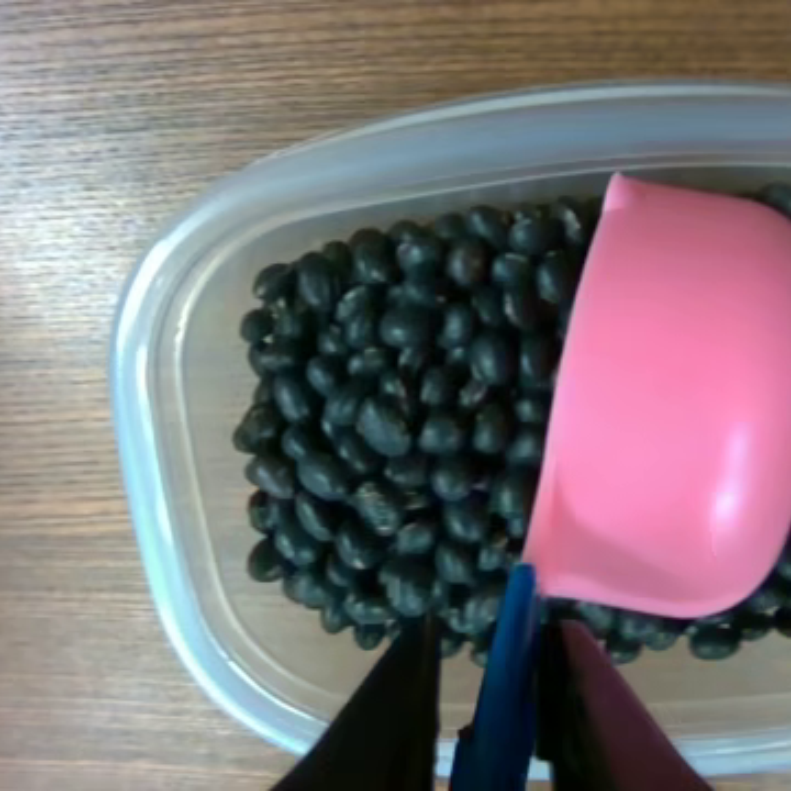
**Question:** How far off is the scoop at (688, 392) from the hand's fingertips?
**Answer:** Around 0.044 m.

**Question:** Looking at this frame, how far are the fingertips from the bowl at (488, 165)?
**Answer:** Around 0.076 m.

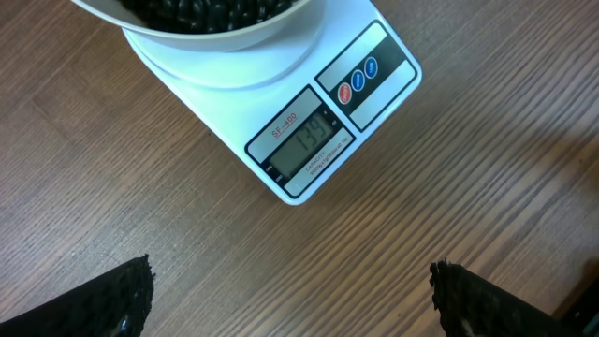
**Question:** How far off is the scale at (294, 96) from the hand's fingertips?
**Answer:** Around 0.153 m.

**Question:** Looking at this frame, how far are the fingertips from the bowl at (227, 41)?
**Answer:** Around 0.110 m.

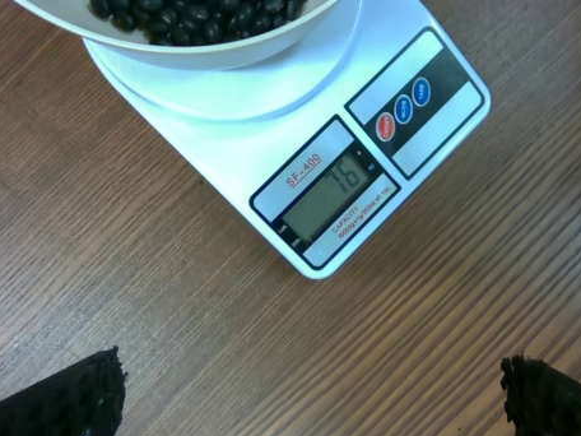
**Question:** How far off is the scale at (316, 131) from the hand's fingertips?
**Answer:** Around 0.153 m.

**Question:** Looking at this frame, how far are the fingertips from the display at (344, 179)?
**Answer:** Around 0.147 m.

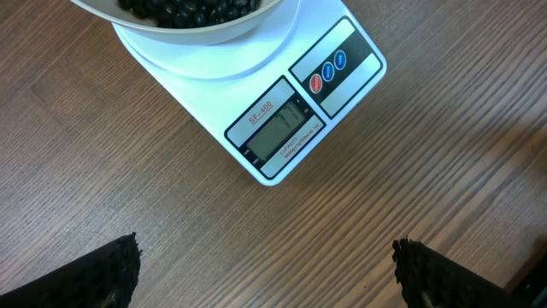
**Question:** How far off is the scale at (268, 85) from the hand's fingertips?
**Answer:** Around 0.153 m.

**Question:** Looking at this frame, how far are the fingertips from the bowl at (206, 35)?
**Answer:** Around 0.109 m.

